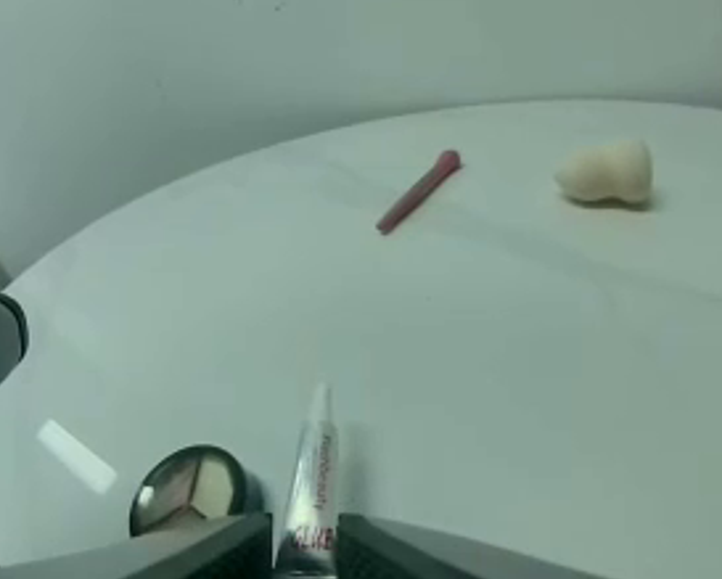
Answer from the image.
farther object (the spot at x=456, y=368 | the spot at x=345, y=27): The spot at x=345, y=27.
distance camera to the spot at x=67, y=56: 687 mm.
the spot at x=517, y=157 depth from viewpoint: 326 mm.
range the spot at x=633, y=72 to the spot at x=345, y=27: 341 mm.
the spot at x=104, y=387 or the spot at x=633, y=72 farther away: The spot at x=633, y=72.
